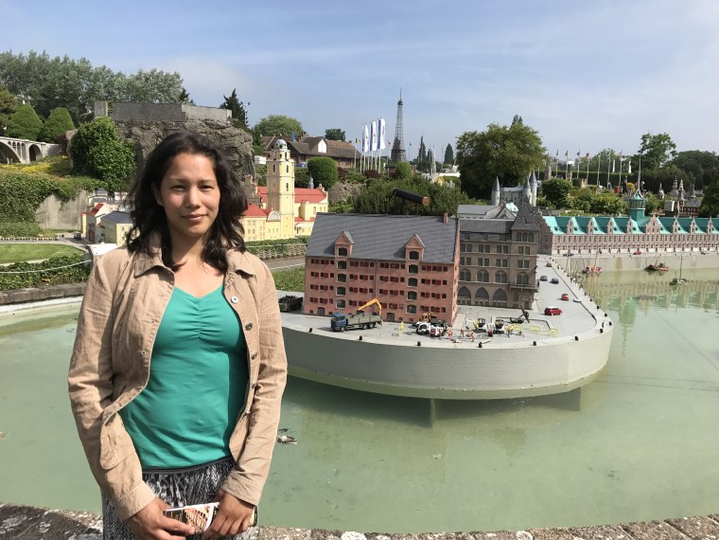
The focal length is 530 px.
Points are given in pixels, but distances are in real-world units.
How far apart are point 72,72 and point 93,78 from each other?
2.46 metres

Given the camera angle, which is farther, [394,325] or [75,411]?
[394,325]

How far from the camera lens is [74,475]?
607 inches

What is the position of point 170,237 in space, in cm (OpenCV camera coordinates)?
(-103, -18, 293)

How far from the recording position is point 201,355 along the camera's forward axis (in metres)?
2.80

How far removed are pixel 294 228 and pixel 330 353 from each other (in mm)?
33293

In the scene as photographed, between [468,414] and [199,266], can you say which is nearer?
[199,266]

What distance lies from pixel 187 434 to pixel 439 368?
64.6 ft

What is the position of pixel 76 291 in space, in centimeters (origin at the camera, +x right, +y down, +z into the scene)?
(-1823, 137, 3438)

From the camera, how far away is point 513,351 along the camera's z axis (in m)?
21.8

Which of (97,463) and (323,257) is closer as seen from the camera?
(97,463)

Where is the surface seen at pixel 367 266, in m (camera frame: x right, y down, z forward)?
(0.40, -0.17, 26.80)

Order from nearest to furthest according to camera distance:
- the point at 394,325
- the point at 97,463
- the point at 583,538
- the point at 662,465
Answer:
the point at 97,463
the point at 583,538
the point at 662,465
the point at 394,325

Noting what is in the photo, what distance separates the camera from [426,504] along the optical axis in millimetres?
15008

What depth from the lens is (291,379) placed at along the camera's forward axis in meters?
24.2

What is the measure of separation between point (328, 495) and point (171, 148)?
46.3 ft

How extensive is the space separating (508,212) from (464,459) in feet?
86.2

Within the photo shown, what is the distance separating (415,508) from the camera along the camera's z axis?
14766 millimetres

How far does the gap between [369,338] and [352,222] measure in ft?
24.1

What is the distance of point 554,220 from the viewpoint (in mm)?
65625

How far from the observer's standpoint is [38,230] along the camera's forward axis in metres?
45.7

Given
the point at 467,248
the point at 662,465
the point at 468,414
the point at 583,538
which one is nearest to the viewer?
the point at 583,538

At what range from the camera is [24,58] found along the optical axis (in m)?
74.8
